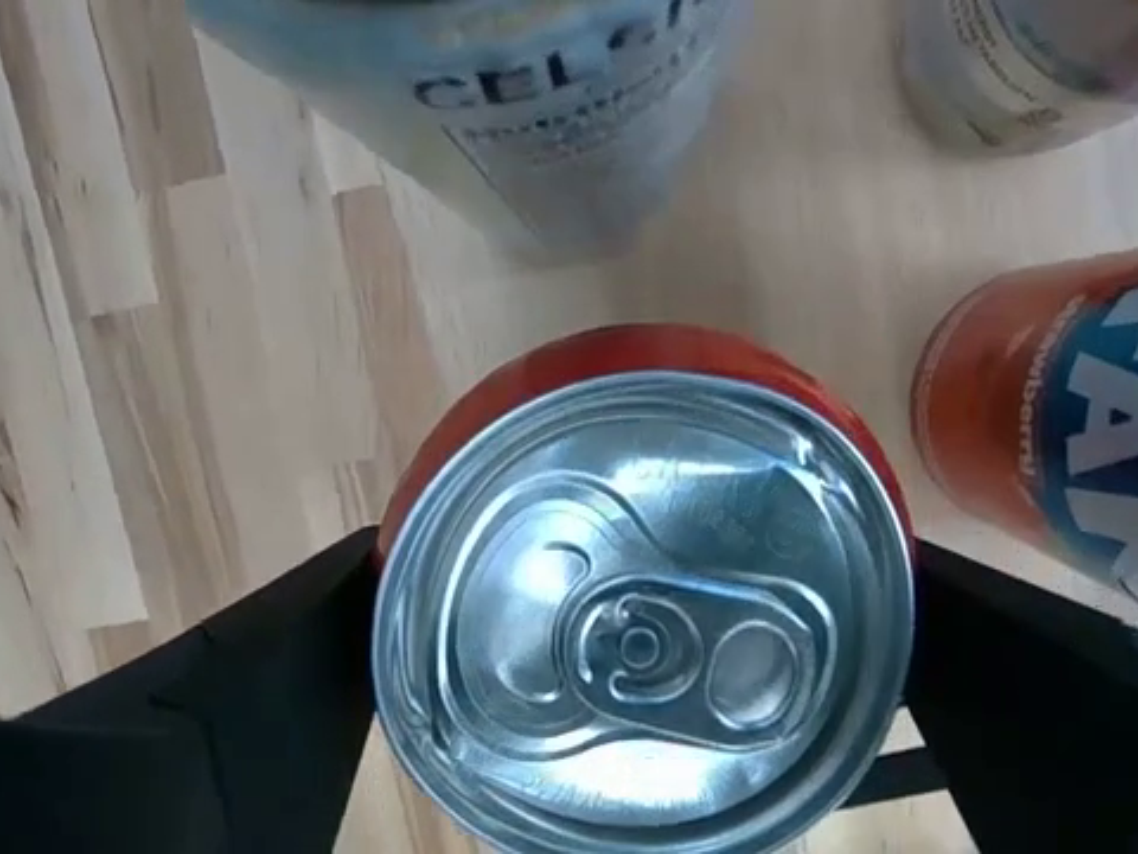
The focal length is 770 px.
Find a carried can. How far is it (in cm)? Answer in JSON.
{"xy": [646, 606], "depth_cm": 8.0}
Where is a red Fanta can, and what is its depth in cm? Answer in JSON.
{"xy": [1120, 380], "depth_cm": 11.1}
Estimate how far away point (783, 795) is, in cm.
8.0
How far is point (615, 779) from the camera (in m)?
0.080
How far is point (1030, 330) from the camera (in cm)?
14.4
